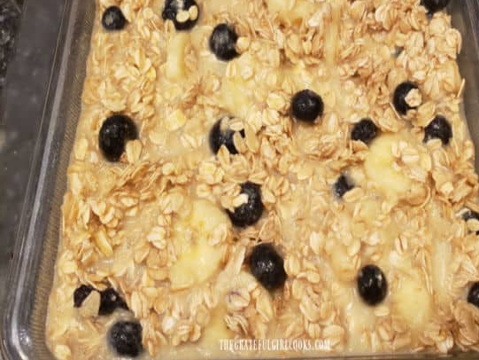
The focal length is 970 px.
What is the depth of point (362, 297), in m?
0.395
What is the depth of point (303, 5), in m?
0.455
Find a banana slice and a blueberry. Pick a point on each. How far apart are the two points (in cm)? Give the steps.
Banana slice: pixel (197, 246), depth ~ 39.9 cm
Blueberry: pixel (267, 266), depth ~ 39.2 cm
Offset across the image ~ 3.0 cm
Depth offset = 39.9 - 39.2 = 0.7 cm
Total distance = sqrt(offset across the image**2 + depth offset**2) = sqrt(3.0**2 + 0.7**2) = 3.1 cm
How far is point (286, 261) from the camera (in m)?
0.397
